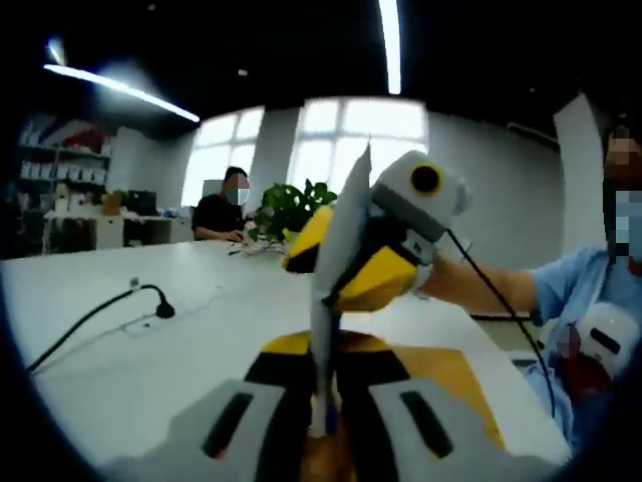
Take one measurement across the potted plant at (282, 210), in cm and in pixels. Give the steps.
Physical span ≈ 36.9 cm
Edges: (252, 238), (313, 183)
Apparent span = √((313 − 252)² + (238 − 183)²) = 82 px
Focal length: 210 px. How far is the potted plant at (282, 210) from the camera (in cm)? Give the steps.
Distance = focal length × physical span / apparent span = 210 × 36.9 / 82 = 94.5 cm
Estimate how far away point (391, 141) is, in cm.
233.2
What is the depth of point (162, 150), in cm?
357.0
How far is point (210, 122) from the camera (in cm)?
317.5
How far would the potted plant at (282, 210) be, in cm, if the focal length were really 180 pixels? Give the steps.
Distance = focal length × physical span / apparent span = 180 × 36.9 / 82 = 81.0 cm
